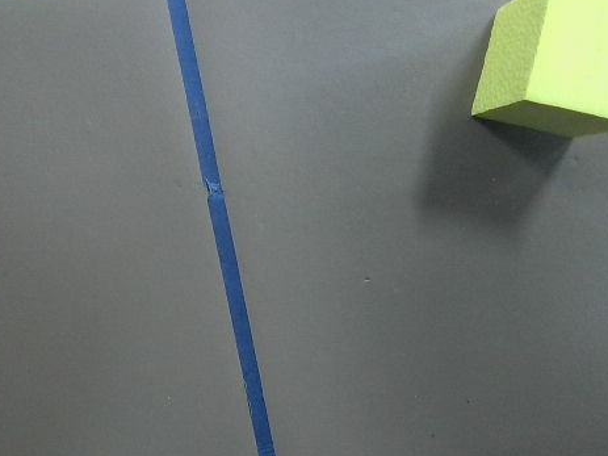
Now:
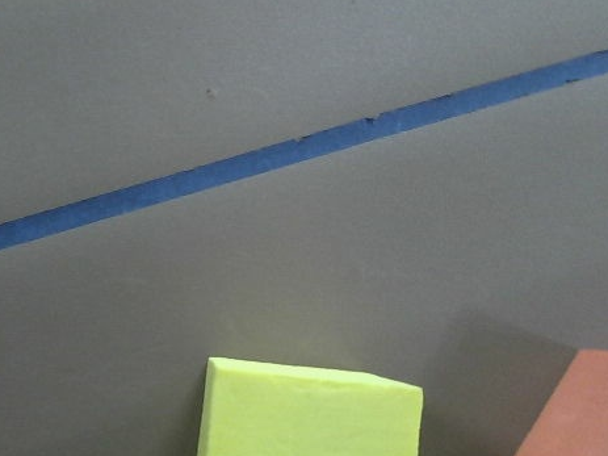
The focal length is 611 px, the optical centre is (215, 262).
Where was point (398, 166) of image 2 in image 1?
out of view
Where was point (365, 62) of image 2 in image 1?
out of view
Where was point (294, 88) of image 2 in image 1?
out of view
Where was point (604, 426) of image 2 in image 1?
out of view
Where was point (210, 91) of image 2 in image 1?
out of view
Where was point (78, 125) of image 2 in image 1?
out of view
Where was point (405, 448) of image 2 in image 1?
out of view
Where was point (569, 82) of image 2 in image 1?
out of view
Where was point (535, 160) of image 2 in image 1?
out of view
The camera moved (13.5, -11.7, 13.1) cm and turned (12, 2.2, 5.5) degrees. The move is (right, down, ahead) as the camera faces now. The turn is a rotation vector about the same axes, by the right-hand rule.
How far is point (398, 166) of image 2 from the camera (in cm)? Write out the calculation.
Same point in image 1: out of view, so can't triangulate
Depth ≈ 24.8 cm
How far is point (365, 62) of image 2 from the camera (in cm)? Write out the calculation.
Same point in image 1: out of view, so can't triangulate
Depth ≈ 25.3 cm
